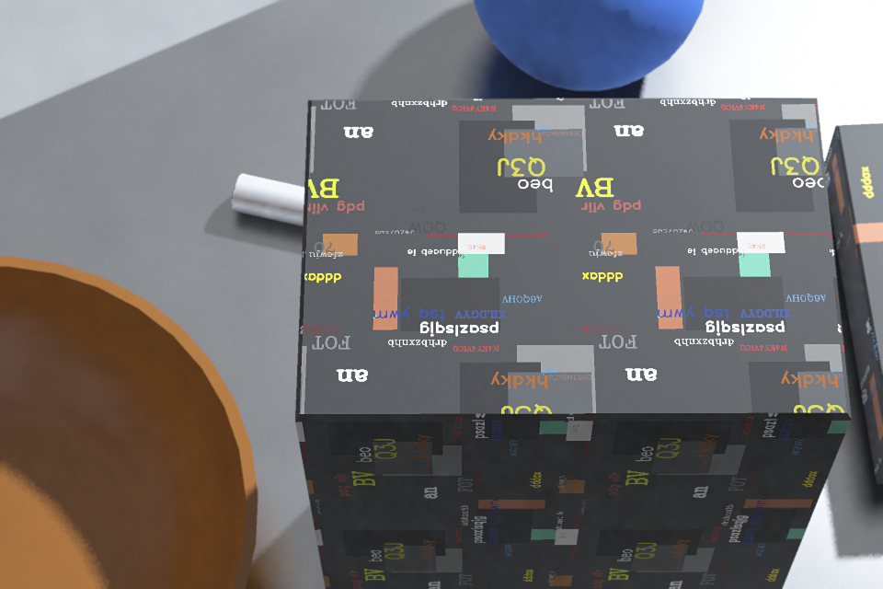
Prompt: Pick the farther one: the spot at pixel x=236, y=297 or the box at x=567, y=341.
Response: The spot at pixel x=236, y=297

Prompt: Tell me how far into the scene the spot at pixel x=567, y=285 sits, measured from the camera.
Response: 13.9 in

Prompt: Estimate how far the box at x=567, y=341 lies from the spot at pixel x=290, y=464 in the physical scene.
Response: 7.5 in

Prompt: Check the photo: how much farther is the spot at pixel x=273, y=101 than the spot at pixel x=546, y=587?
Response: 6.4 in

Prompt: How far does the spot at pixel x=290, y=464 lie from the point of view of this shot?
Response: 20.6 in

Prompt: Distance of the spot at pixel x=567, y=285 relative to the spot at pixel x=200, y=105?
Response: 9.8 in

